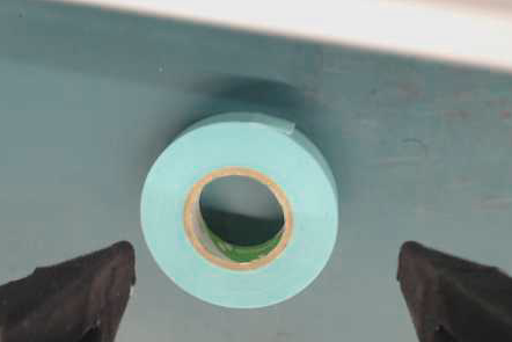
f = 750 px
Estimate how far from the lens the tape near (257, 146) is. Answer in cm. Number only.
19.1

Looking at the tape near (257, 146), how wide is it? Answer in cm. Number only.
5.2

